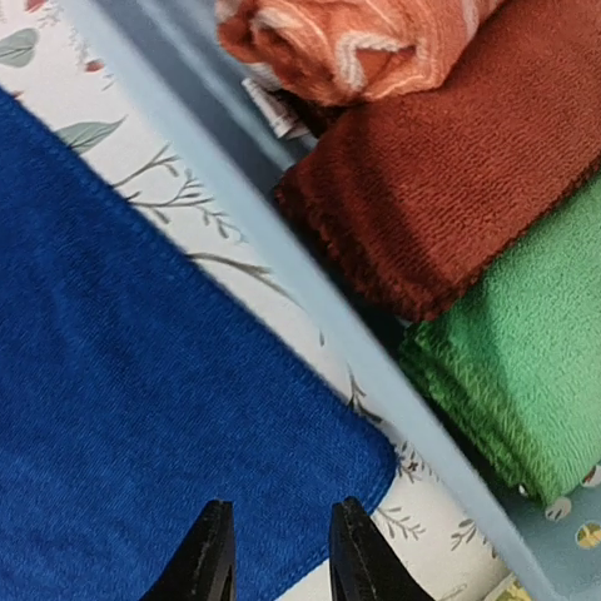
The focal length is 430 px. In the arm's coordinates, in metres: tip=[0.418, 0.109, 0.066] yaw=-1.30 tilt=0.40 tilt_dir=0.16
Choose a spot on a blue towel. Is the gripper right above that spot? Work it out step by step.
Blue towel: at (75, 391)
Spot straight below the gripper: (273, 438)
Gap right in the picture ≈ -0.072 m
Gap up in the picture ≈ 0.018 m
Picture right, in the arm's axes = (cos(yaw), sin(yaw)) = (cos(-1.30), sin(-1.30)) = (0.267, -0.964)
Picture up, in the arm's axes = (-sin(yaw), cos(yaw)) = (0.964, 0.267)
Move = gap right * picture right + gap up * picture up = -0.072 * (0.267, -0.964) + 0.018 * (0.964, 0.267) = (-0.002, 0.074) m
Target = tip + move = (0.418, 0.109) + (-0.002, 0.074) = (0.416, 0.183) m
Distance to move = sqrt((-0.002)^2 + 0.074^2) = 0.074 m
Lined up (within 0.02 m)? 0.074 >= 0.02, so no
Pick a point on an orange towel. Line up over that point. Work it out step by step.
Orange towel: at (337, 53)
Spot straight below the gripper: (273, 438)
Gap right in the picture ≈ 0.015 m
Gap up in the picture ≈ 0.110 m
Picture right, in the arm's axes = (cos(yaw), sin(yaw)) = (cos(-1.30), sin(-1.30)) = (0.267, -0.964)
Picture up, in the arm's axes = (-sin(yaw), cos(yaw)) = (0.964, 0.267)
Move = gap right * picture right + gap up * picture up = 0.015 * (0.267, -0.964) + 0.110 * (0.964, 0.267) = (0.110, 0.015) m
Target = tip + move = (0.418, 0.109) + (0.110, 0.015) = (0.528, 0.124) m
Distance to move = sqrt(0.110^2 + 0.015^2) = 0.111 m
Lined up to begin with (within 0.02 m)? 0.111 >= 0.02, so no
